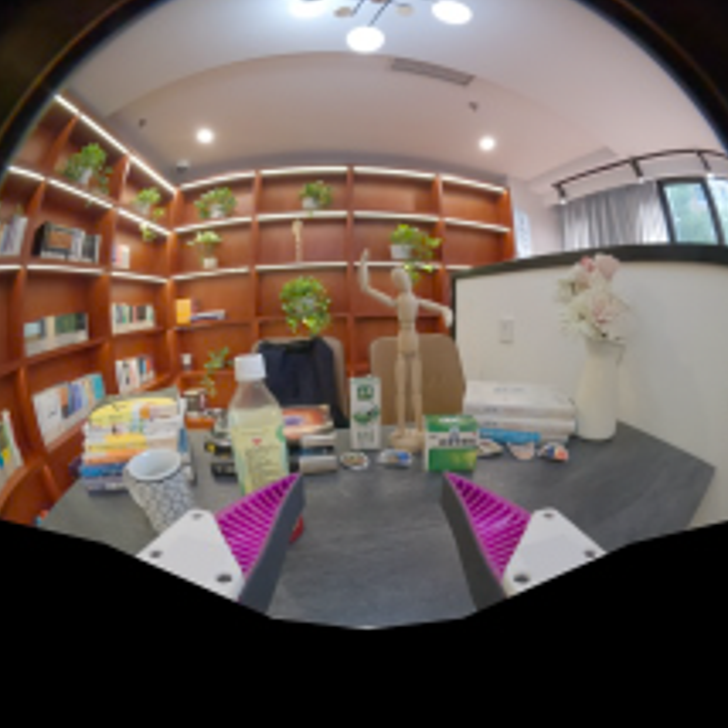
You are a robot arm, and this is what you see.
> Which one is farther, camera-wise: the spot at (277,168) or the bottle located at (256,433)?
The spot at (277,168).
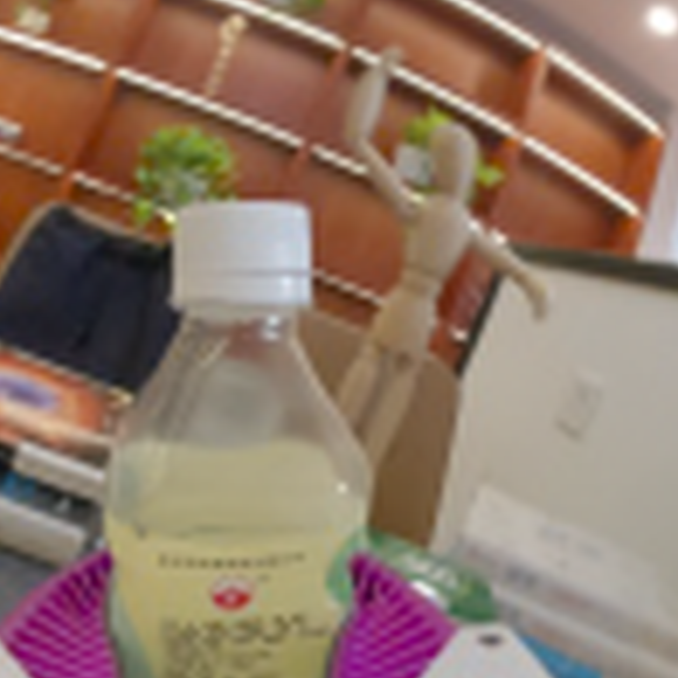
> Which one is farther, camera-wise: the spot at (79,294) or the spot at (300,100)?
The spot at (300,100).
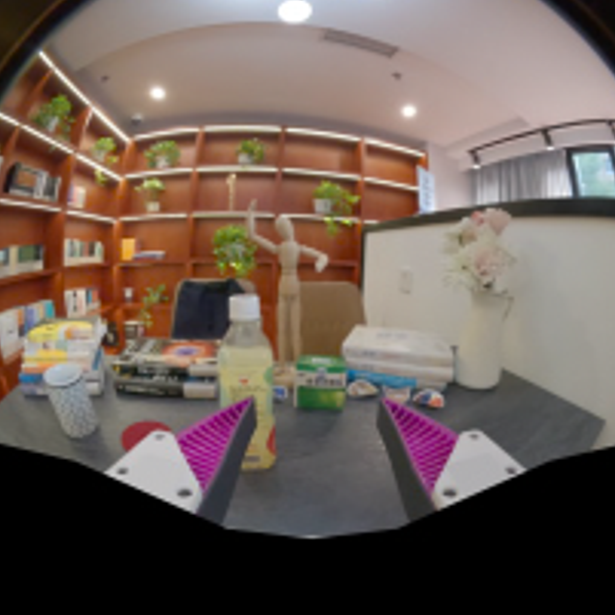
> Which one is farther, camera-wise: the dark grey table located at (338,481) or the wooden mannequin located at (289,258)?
The wooden mannequin.
